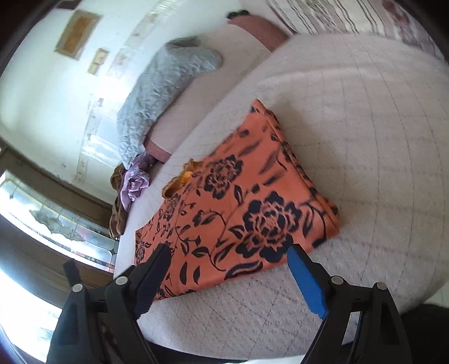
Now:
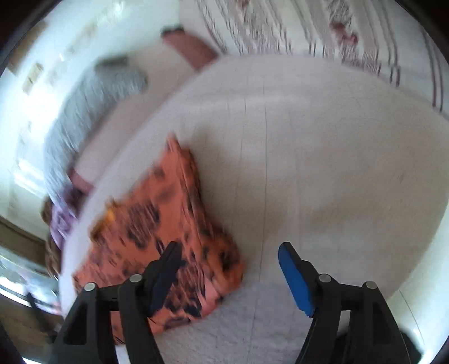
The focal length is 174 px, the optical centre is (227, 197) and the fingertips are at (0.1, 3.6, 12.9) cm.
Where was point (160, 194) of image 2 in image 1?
[244, 149]
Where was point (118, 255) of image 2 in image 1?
[192, 206]
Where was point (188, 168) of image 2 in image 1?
[275, 125]
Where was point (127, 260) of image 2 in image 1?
[200, 210]
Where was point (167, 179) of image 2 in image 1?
[253, 135]
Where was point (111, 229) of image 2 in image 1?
[187, 185]
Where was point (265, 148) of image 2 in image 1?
[344, 113]
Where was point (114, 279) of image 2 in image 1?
[182, 229]
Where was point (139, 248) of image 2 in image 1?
[216, 197]
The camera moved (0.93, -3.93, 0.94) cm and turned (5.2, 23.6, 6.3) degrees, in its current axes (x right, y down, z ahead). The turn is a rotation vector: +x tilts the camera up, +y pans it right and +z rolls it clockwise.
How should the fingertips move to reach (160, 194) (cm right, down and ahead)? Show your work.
In image 1: (244, 149)
Lens distortion: small
Corrected for the turn = (244, 149) rotated by (-5.2, -23.6, -6.3) degrees = (166, 166)
Parallax in y = 166 − 194 = -28 px
Pixels from centre = 166 − 197 = -31 px
Depth = (focal length × move down − pixels from centre × move ahead) / parallax = (174 × (-3.93) − (-31) × 0.94) / (-28) = (-683.82 − (-29.14)) / (-28) = -654.68 / (-28) = 23.4 cm
Right of the camera ≈ -9.5 cm
Down from the camera ≈ -0.4 cm
Offset = (right, down, depth) − fingertips = (-9.5, -0.4, 23.4) − (0.1, 3.6, 12.9) = (-9.6, -4.0, 10.5) cm
Would closing now pinch that exact spot? no
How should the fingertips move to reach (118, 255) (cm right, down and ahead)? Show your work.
In image 1: (192, 206)
Lens distortion: too large to triangulate
Depth by eye ≈ 22.6 cm
Right of the camera ≈ -17.2 cm
Down from the camera ≈ 9.2 cm
Offset = (right, down, depth) − fingertips = (-17.2, 9.2, 22.6) − (0.1, 3.6, 12.9) = (-17.3, 5.6, 9.7) cm
Would closing now pinch that exact spot? no
